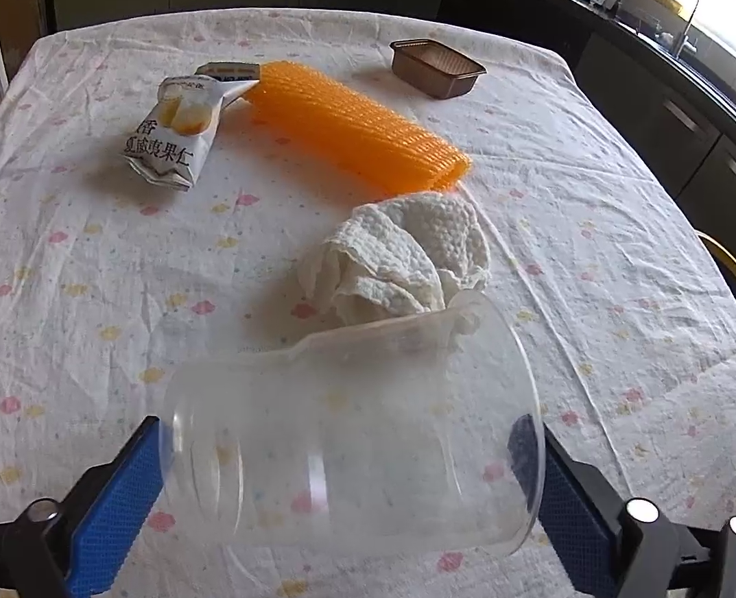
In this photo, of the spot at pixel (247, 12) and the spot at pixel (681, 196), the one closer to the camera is the spot at pixel (247, 12).
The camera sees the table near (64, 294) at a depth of 147 mm.
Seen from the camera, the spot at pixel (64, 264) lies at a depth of 155 mm.
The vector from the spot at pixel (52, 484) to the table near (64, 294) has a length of 82 mm.
